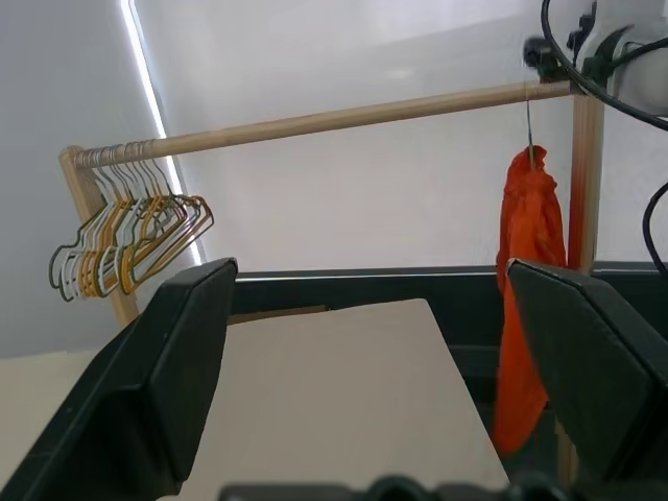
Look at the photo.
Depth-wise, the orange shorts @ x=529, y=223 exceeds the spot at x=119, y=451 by 527mm.
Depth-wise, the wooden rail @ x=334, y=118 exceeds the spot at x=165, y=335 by 590mm.
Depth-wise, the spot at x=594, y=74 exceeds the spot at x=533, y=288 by 252mm.
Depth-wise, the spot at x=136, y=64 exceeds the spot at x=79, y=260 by 593mm.
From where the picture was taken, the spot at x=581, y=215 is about 650mm away.
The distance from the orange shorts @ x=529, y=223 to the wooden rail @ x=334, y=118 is 338mm.
